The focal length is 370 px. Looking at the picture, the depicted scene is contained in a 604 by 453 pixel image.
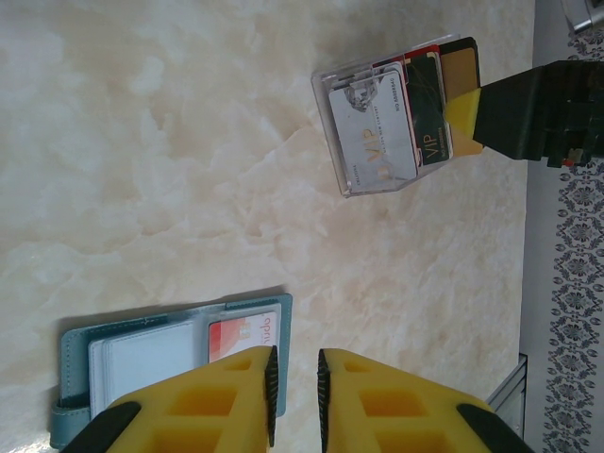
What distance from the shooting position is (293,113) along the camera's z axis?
287 mm

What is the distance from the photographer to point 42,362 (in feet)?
0.65

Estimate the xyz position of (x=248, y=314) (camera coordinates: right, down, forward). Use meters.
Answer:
(-0.034, 0.061, 0.268)

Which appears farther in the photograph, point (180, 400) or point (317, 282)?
point (317, 282)

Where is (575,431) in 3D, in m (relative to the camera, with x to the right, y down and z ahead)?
(0.510, 0.369, 0.672)

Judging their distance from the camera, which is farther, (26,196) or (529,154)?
(529,154)

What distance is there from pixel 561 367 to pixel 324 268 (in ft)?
2.00

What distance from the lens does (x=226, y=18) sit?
242 mm

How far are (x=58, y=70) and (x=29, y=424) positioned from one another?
18.7cm

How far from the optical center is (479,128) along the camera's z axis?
263mm

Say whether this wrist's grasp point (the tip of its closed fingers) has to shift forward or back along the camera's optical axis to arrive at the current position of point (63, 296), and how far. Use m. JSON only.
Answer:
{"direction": "forward", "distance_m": 0.107}

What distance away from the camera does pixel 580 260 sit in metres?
0.61

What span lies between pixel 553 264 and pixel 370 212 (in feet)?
1.55

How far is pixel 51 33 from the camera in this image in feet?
0.60

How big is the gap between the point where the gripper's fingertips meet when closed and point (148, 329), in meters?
0.16

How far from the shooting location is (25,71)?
17.9cm

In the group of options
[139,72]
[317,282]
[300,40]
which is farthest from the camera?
[317,282]

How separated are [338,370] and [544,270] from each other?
0.71 m

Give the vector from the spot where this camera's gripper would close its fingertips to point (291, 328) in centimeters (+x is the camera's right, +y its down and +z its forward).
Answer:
(-0.5, 4.8, 21.6)

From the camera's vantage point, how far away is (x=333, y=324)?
34.3 centimetres

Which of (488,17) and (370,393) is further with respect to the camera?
(488,17)

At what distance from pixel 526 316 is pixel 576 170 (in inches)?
10.71

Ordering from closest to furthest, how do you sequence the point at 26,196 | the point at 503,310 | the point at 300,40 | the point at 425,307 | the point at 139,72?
the point at 26,196, the point at 139,72, the point at 300,40, the point at 425,307, the point at 503,310

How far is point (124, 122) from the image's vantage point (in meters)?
0.21

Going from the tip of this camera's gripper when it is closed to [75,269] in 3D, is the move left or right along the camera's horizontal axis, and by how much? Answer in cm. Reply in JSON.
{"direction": "left", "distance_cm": 12.2}

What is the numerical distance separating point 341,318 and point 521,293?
1.545ft

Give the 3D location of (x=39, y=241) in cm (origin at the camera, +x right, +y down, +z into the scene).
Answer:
(-13.3, 0.6, 19.0)
